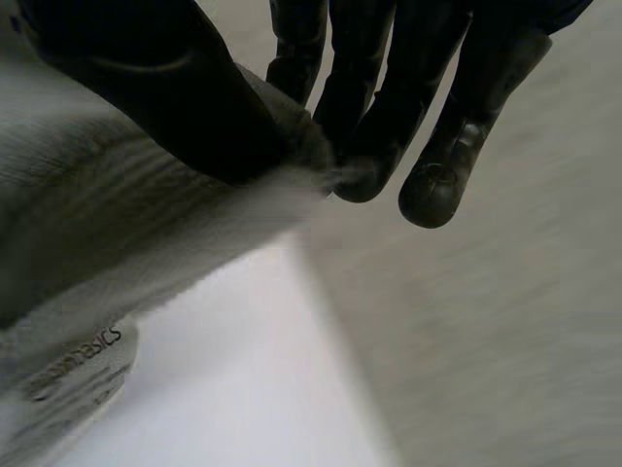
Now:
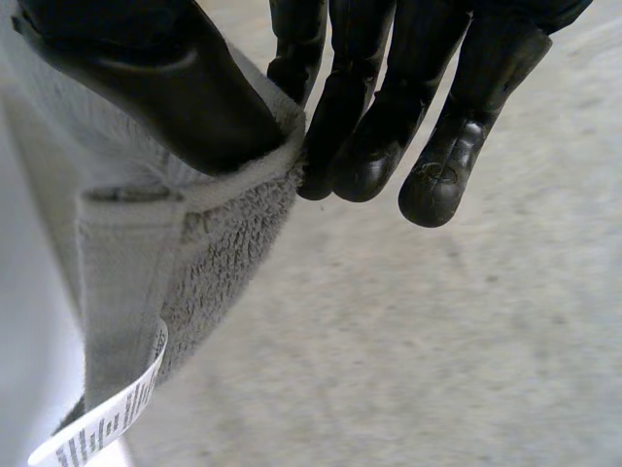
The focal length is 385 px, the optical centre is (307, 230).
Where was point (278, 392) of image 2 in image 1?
[459, 305]
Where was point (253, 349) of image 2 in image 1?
[431, 264]
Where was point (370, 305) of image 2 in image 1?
[566, 215]
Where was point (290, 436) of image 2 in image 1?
[472, 347]
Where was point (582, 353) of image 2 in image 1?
out of view
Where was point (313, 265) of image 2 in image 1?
[495, 176]
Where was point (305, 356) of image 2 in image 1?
[488, 270]
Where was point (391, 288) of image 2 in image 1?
[593, 196]
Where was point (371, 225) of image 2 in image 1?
[567, 126]
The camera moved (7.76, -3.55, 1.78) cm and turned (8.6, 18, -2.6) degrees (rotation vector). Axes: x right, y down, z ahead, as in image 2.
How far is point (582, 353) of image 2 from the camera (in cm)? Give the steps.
Same point in image 1: out of view, so can't triangulate
Depth by eye ≈ 53.6 cm
